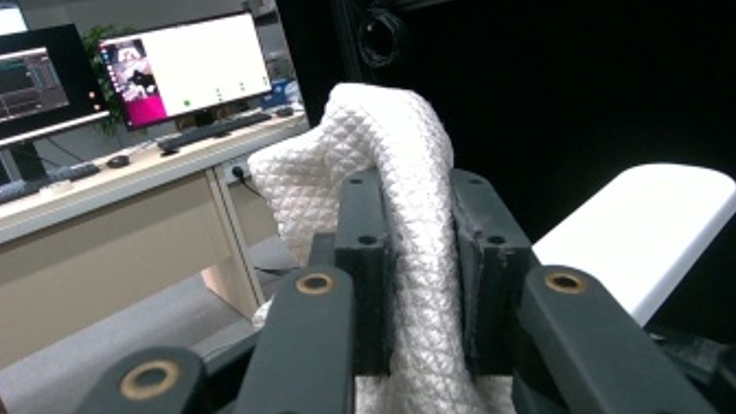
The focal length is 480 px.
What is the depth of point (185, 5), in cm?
649.0
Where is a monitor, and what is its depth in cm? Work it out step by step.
Location: (185, 69)
Endpoints: (115, 87), (264, 58)
Size in pixels = sqrt((264 - 115)**2 + (87 - 58)**2) = 152 px
Real size ~ 58.0 cm
Distance = focal length * real size / size in pixels = 480 * 58.0 / 152 = 183.2 cm
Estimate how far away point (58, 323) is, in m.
1.44
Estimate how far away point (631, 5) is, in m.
0.97
